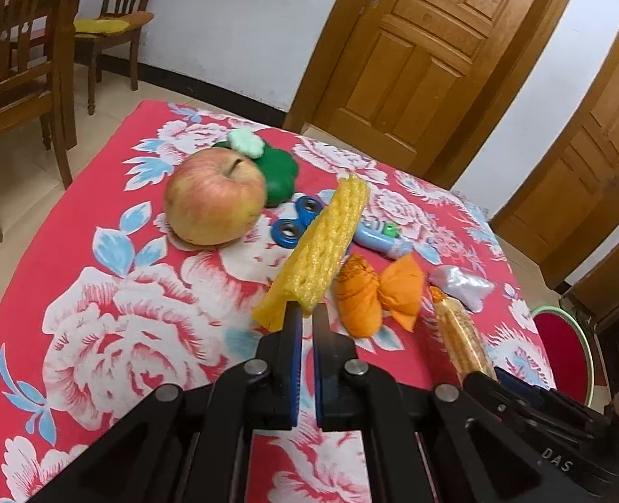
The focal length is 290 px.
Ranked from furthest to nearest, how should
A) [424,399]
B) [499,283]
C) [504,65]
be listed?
[504,65] → [499,283] → [424,399]

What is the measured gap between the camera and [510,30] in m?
0.897

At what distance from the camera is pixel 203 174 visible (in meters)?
0.168

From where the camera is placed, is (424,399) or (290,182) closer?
(424,399)

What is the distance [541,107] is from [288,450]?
1664 mm

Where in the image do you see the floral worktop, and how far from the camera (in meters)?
[126, 302], 0.161 meters

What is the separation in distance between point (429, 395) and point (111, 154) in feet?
1.048

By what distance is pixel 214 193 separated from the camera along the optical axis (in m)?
0.169

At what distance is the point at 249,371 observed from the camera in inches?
2.96

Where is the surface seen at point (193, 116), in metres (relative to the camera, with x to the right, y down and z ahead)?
(-0.152, -0.175, 0.327)

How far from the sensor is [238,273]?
20.9 cm

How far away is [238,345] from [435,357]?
16.3cm

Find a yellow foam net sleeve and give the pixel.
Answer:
(319, 245)

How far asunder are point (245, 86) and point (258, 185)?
1469 mm

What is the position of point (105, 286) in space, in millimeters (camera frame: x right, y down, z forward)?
(-138, 25, 161)

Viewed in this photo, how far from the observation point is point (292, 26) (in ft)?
3.530

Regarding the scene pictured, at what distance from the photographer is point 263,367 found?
7.7 cm

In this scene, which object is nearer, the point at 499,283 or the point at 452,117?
the point at 499,283

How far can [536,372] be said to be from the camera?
24.7 cm
